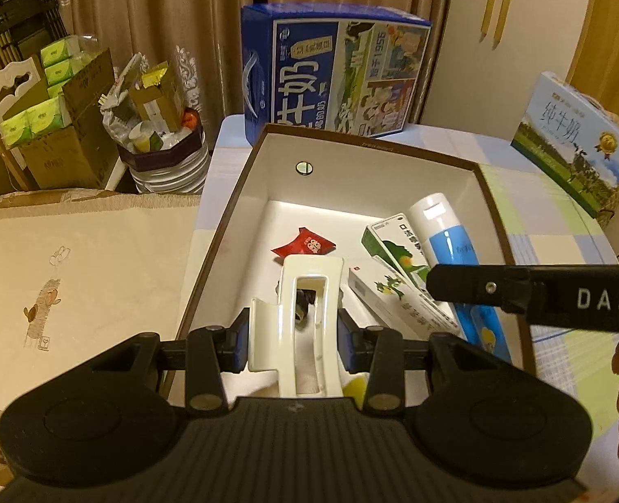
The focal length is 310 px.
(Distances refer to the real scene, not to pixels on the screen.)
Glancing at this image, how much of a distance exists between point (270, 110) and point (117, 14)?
1305mm

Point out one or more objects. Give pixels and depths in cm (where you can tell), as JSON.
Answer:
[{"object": "slimmer white carton", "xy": [397, 304], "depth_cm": 26.6}, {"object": "open box", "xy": [503, 243], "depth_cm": 23.4}, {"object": "red sachet", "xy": [303, 247]}]

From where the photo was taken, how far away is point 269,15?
9.94 inches

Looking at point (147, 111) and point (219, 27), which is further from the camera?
point (219, 27)

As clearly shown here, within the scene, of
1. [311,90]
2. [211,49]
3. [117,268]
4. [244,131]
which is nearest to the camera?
[311,90]

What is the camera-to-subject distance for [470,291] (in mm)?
114

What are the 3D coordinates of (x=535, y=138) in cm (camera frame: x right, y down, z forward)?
(49.7, -23.8, 49.3)

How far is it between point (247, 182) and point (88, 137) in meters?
0.801

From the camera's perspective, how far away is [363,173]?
0.330 metres

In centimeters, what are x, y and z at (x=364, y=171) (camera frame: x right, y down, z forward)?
(6.2, -8.9, 32.7)

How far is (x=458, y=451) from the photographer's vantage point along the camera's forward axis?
4.3 centimetres

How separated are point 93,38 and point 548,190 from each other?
1.452 meters

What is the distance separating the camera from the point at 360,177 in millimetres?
335

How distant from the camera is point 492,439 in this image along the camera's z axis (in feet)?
0.144

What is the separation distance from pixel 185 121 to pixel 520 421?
105.5 centimetres

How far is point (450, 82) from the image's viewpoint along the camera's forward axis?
104.0 cm

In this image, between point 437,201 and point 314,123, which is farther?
point 314,123

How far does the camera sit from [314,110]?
1.265 ft
